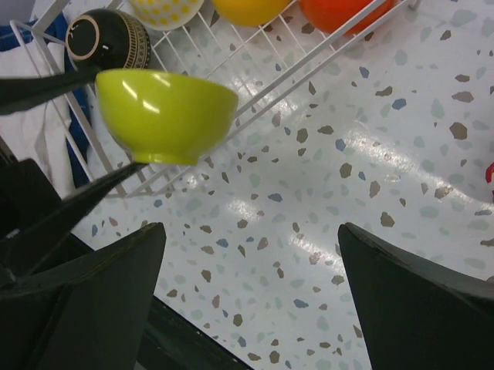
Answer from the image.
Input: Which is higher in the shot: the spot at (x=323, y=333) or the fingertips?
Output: the fingertips
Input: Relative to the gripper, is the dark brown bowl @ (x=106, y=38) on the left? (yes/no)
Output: yes
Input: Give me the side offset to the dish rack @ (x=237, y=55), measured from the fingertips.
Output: left by 2.1 cm
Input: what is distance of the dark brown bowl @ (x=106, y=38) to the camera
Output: 36.3 cm
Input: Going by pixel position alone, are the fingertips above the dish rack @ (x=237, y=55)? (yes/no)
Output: no
